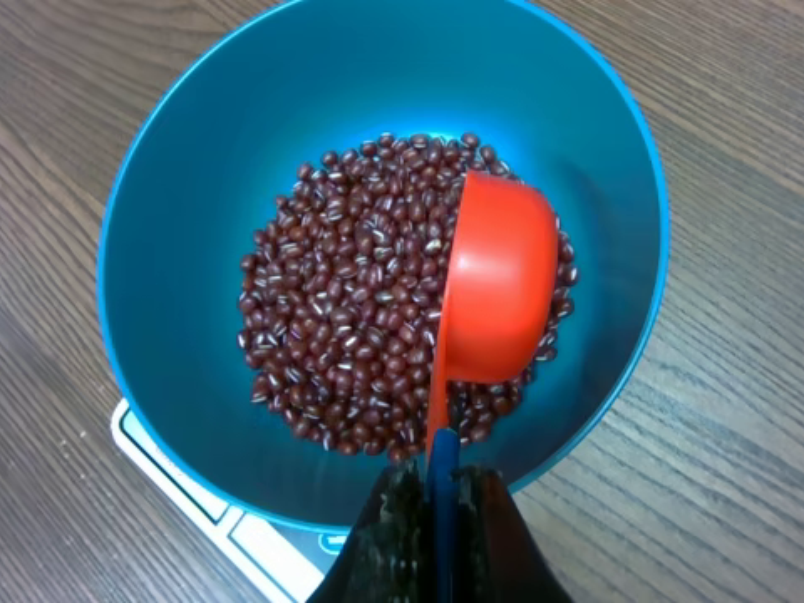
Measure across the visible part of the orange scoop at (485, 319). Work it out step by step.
Actual span: about 2.8 cm
Endpoints: (442, 313), (543, 329)
Span in the image = sqrt((543 - 442)^2 + (329 - 313)^2) = 102 px
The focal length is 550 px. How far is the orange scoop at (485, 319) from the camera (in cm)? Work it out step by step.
Depth = focal length * actual span / span in the image = 550 * 2.8 / 102 = 15.1 cm
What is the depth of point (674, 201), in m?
0.253
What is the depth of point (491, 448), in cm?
18.2
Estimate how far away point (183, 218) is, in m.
0.191
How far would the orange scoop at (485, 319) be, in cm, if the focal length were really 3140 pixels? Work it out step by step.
Depth = focal length * actual span / span in the image = 3140 * 2.8 / 102 = 86.2 cm
